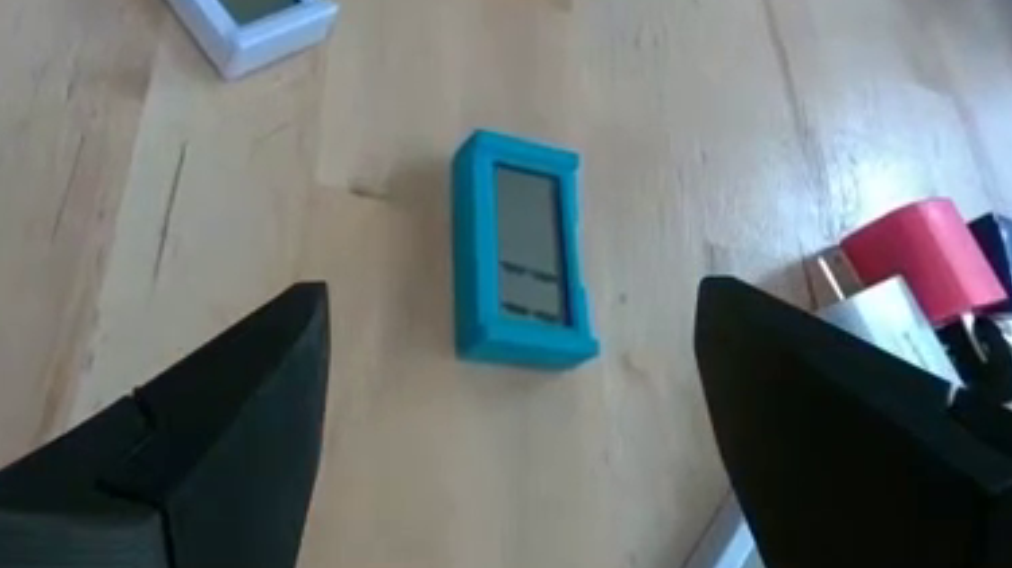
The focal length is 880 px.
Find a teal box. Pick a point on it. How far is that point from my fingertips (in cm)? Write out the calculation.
Where the fingertips would meet: pixel (535, 327), depth ≈ 10.9 cm
Teal box: pixel (523, 321), depth ≈ 23.0 cm
Forward = object depth − fingertip depth = 23.0 − 10.9 = 12.1 cm
Right of the fingertips ≈ 0.9 cm
Down from the fingertips ≈ 1.9 cm
Straight-line distance = √(forward² + right² + down²) = √(12.1² + 0.9² + 1.9²) = 12.3 cm
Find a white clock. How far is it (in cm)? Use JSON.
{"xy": [254, 12], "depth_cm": 23.7}
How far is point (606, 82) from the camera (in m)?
0.306
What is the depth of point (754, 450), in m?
0.090
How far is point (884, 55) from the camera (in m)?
0.396
